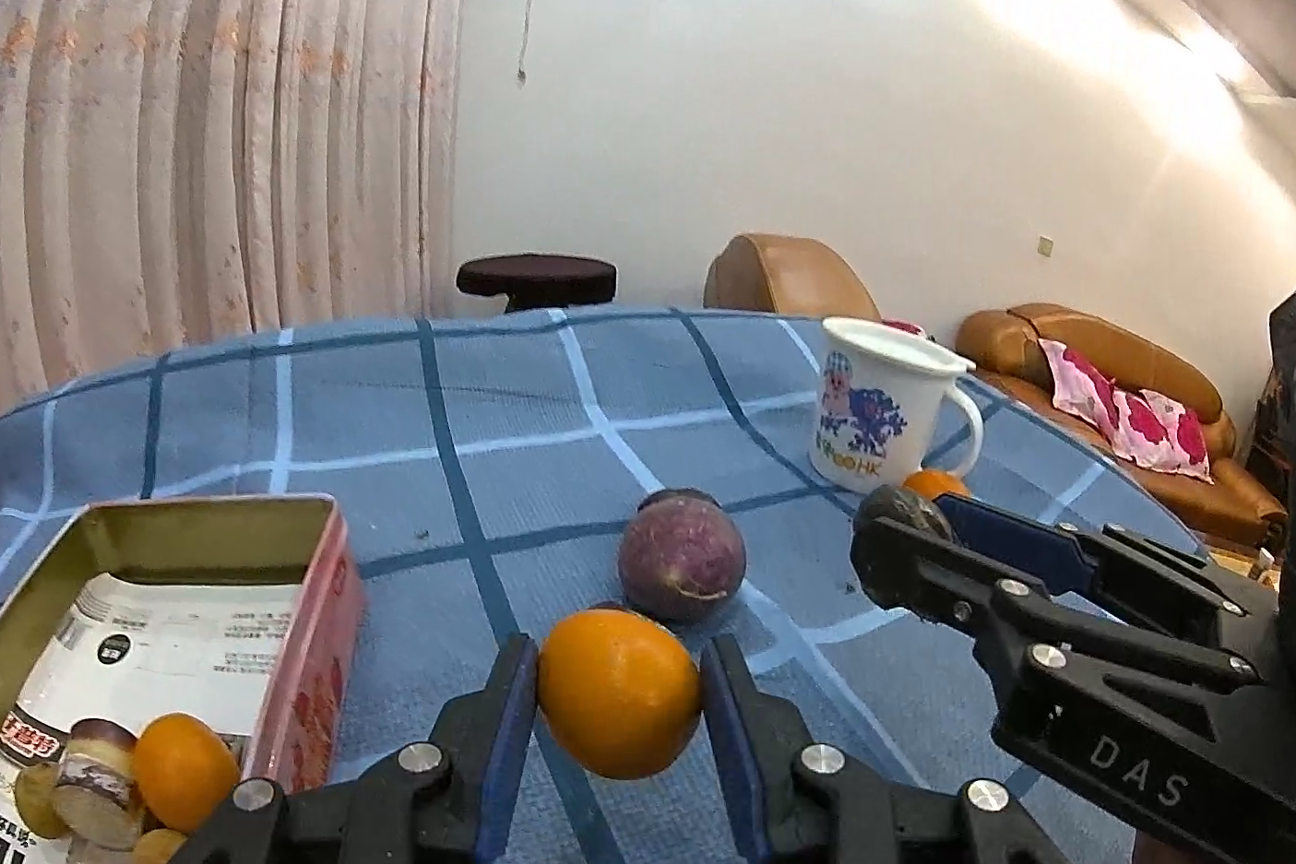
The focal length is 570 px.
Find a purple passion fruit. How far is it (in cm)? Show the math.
Pixel: (681, 555)
Opposite edges: (624, 533), (742, 583)
Apparent size = √((742 − 624)² + (583 − 533)²) = 128 px
Actual size ≈ 5.0 cm
Distance = focal length × actual size ÷ apparent size = 570 × 5.0 ÷ 128 = 22.3 cm
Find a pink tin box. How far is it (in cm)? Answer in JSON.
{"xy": [325, 608], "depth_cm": 16.9}
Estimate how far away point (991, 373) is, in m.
1.968
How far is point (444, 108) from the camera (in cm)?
187.8
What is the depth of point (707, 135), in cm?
203.3
